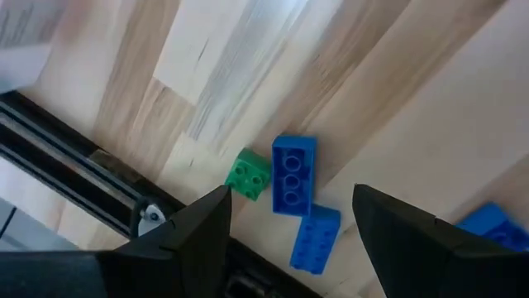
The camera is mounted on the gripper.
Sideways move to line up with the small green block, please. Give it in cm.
Left 2.4cm
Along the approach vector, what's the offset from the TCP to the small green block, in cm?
11.0cm
